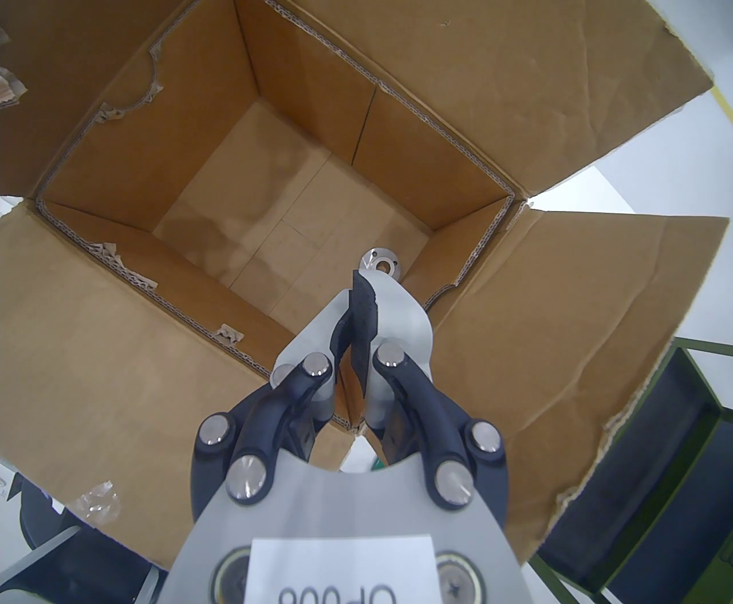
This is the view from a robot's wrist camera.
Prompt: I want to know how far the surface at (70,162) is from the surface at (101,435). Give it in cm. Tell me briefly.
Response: ~18.8 centimeters

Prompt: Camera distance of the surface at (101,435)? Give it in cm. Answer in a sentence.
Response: It's 15.0 centimeters away.

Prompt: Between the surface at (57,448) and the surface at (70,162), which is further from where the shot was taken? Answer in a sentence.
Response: I think the surface at (70,162).

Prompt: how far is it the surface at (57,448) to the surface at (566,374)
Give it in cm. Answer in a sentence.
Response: The distance is about 27.7 centimeters.

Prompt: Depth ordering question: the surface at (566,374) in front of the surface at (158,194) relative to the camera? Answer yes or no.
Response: yes

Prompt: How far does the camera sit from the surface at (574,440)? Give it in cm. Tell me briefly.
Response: Roughly 11.4 centimeters from the viewpoint.

